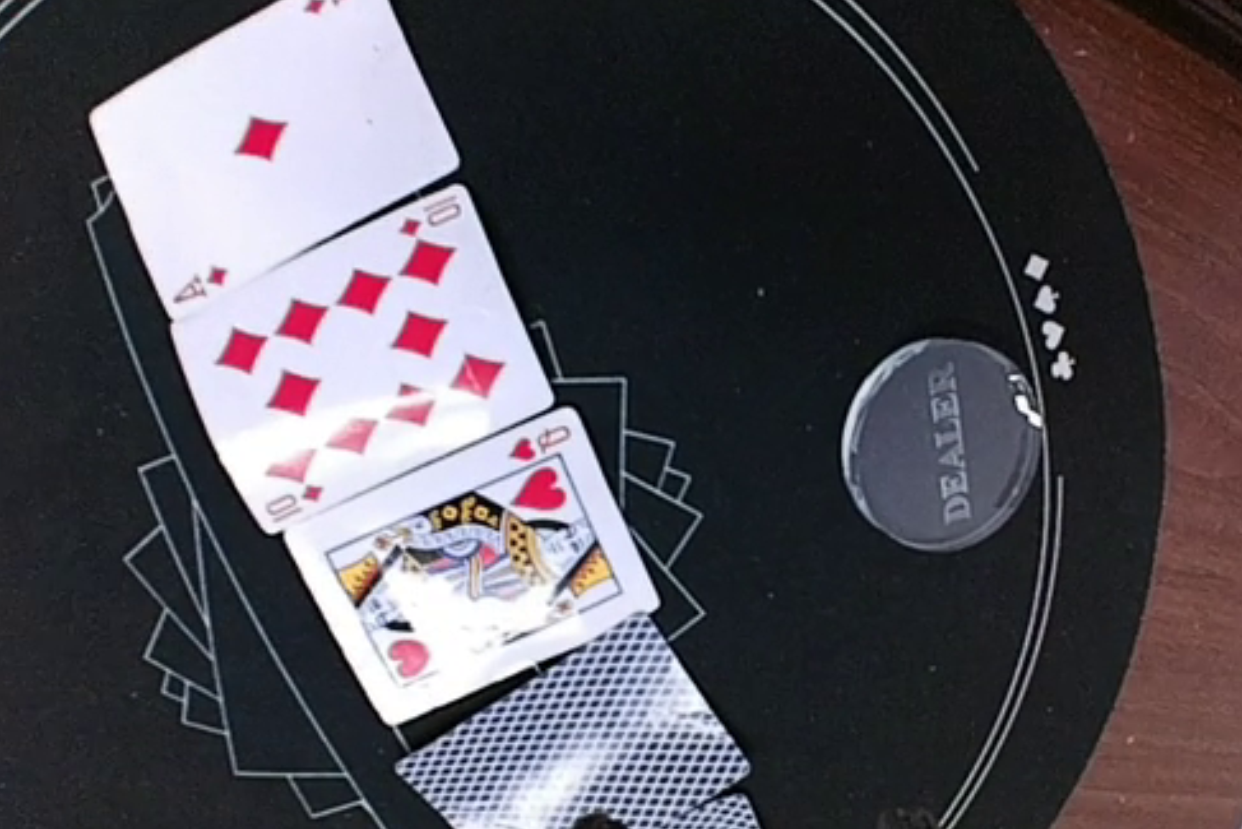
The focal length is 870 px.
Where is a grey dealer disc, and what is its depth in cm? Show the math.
Location: (939, 442)
Edge pixels: (943, 337), (943, 552)
Size in pixels = 552 - 337 = 215 px
Real size ≈ 6.2 cm
Depth = focal length × real size / size in pixels = 870 × 6.2 / 215 = 25.1 cm
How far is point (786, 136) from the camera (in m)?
0.224
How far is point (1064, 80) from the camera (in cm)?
24.6
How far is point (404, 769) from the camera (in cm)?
21.2
